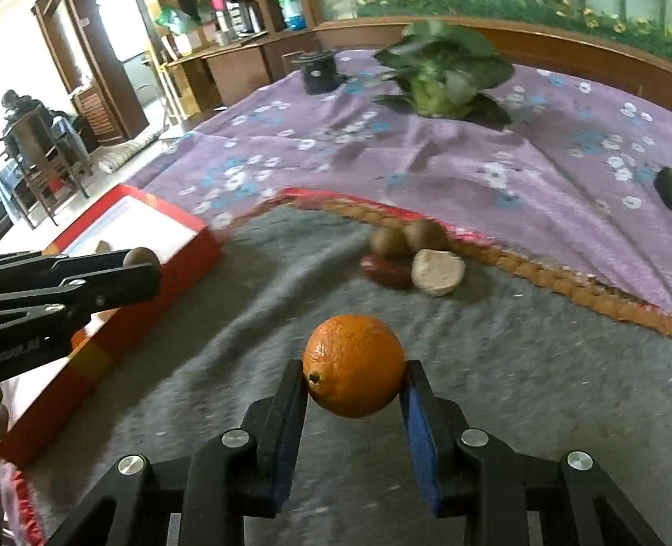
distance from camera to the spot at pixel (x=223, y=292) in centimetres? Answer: 24.4 cm.
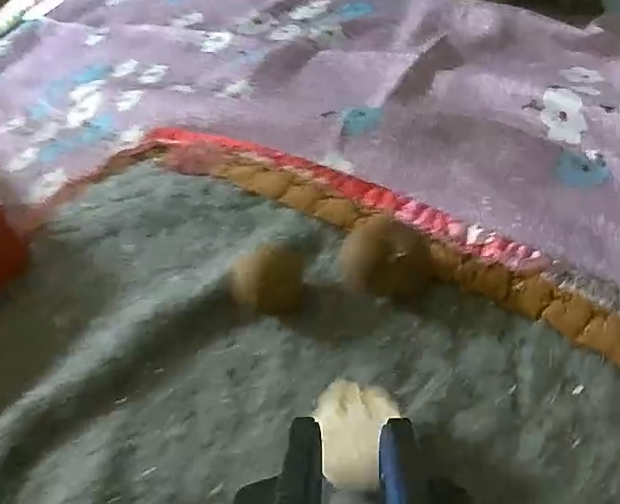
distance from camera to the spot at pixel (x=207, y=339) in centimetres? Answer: 18.1 cm.
